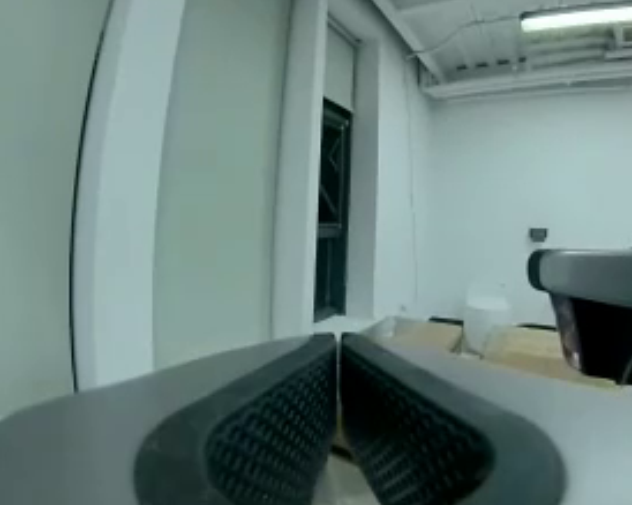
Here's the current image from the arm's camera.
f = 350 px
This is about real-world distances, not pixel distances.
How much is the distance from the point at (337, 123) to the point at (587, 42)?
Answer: 2.38 m
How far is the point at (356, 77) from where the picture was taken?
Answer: 2.38 m
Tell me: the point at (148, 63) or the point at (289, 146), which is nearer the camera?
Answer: the point at (148, 63)
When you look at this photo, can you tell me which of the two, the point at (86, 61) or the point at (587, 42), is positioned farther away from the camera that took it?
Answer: the point at (587, 42)
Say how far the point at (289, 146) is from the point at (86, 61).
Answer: 1.07 m
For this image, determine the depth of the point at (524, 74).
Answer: 2.52 m
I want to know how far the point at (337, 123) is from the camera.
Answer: 2.31 m
